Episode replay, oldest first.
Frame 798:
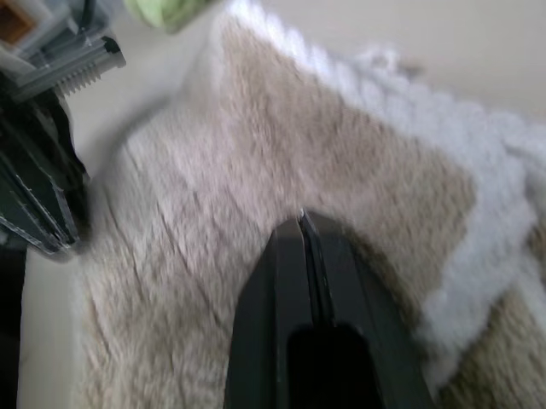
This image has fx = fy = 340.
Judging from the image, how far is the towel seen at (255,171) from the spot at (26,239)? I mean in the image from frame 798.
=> 86 millimetres
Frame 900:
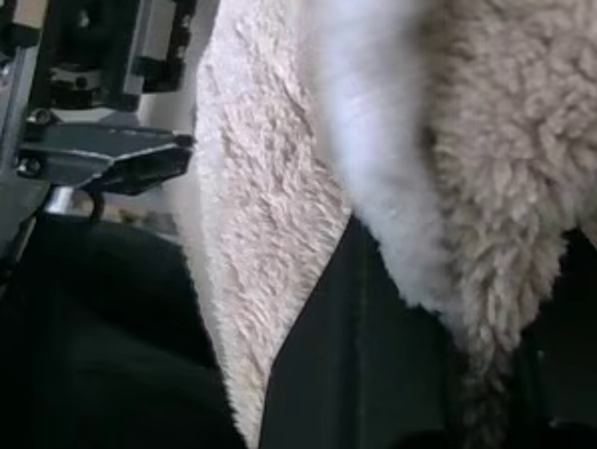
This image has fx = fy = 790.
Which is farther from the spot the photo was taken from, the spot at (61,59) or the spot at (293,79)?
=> the spot at (61,59)
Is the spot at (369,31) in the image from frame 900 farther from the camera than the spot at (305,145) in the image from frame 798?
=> no
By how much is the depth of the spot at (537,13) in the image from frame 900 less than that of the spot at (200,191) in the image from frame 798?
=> 50 millimetres
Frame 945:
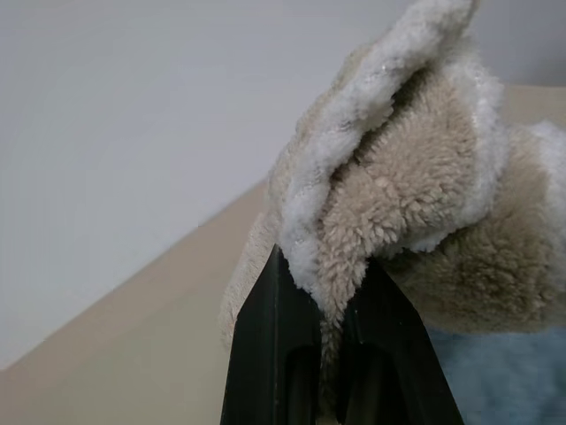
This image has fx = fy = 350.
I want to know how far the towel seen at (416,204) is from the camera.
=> 63 millimetres
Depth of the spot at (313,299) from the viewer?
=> 64 millimetres
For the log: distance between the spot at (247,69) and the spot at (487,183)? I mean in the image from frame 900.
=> 61 millimetres
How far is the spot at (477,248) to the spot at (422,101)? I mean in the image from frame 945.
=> 31 millimetres
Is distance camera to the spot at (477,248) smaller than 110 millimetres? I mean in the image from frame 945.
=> yes
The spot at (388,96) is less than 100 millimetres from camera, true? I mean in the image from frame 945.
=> yes
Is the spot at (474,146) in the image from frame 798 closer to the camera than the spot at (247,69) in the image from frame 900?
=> yes
